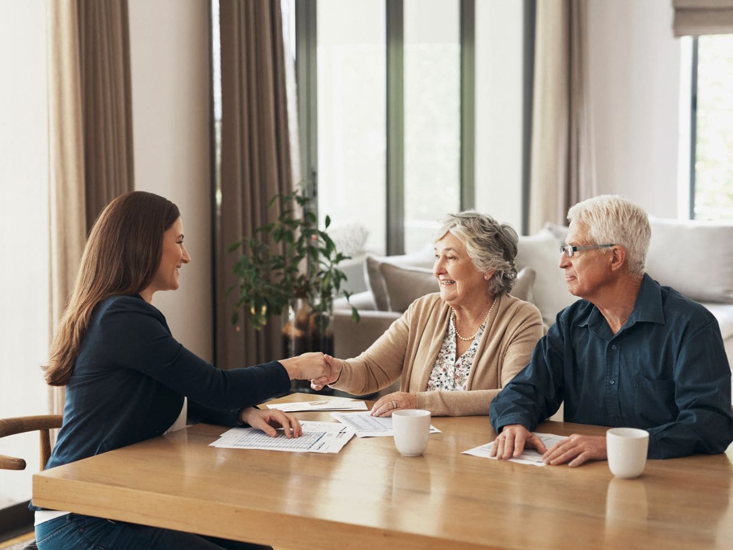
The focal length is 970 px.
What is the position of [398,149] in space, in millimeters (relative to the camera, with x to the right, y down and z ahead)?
(187, -729, 5643)

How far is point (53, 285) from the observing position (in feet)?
11.0

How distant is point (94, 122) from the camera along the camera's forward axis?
3480 mm

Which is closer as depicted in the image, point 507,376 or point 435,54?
point 507,376

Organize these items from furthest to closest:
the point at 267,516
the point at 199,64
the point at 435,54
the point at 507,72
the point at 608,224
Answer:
the point at 507,72, the point at 435,54, the point at 199,64, the point at 608,224, the point at 267,516

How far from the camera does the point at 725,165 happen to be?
779 cm

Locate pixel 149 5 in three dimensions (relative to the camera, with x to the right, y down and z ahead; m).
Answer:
(-0.88, -1.10, 3.92)

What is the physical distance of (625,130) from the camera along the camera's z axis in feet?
25.1

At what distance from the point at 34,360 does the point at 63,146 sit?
791 millimetres

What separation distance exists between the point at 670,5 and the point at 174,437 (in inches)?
260

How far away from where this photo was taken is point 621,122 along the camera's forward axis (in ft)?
25.1

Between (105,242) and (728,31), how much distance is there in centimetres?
650

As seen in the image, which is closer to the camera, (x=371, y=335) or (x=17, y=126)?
(x=17, y=126)

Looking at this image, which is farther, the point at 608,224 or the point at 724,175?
the point at 724,175

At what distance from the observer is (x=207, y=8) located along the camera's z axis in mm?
4265

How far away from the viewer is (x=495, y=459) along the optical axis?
71.0 inches

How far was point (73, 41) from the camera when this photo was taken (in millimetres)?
3313

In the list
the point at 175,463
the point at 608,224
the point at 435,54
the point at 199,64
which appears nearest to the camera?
the point at 175,463

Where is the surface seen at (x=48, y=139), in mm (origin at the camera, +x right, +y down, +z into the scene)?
(-1106, -473, 3334)

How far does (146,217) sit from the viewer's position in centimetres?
203

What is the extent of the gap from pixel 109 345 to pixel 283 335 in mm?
2415

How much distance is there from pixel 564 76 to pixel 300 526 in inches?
248

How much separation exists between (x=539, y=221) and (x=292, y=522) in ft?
19.7
